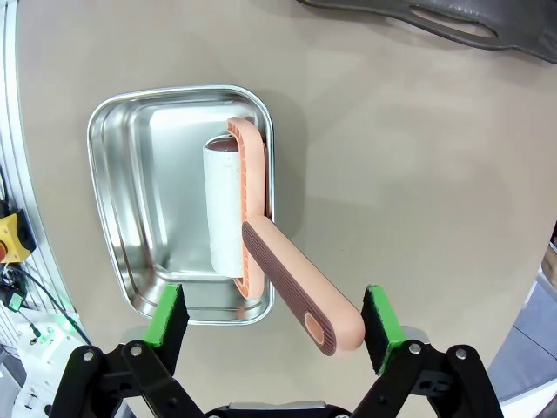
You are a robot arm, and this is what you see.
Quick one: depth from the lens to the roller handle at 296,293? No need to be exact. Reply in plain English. Looks like 0.14 meters.
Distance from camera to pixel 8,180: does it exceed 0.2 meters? Yes
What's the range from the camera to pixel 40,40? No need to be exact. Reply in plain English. Roughly 0.19 meters from the viewpoint.
